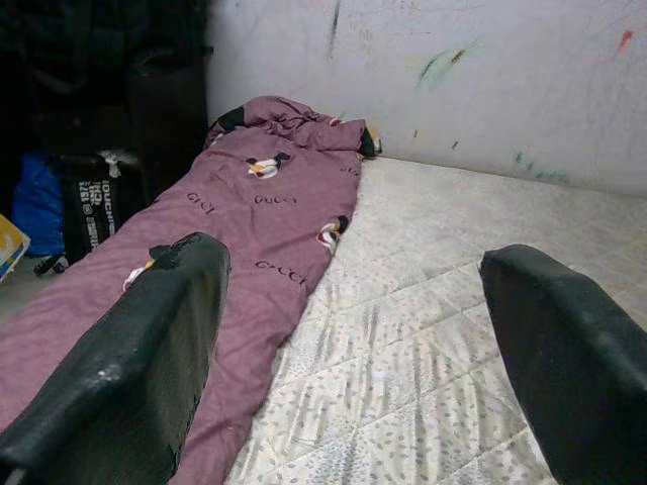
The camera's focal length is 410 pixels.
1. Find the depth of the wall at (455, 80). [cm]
114.9
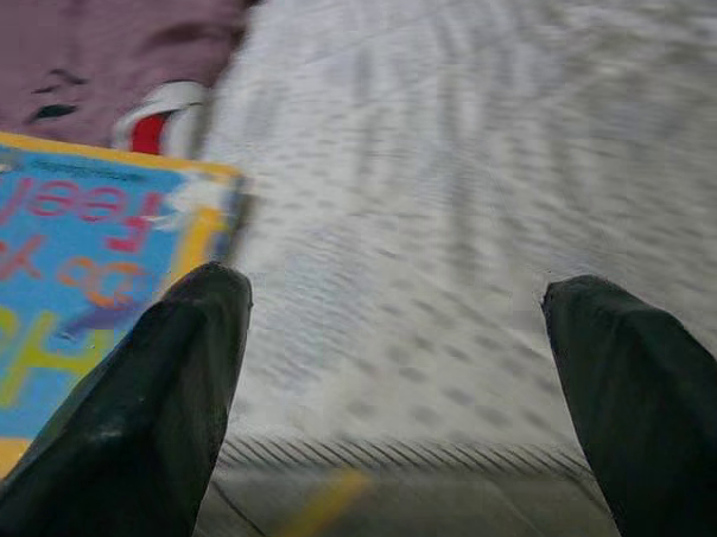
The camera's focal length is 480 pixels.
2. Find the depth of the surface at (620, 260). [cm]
26.5
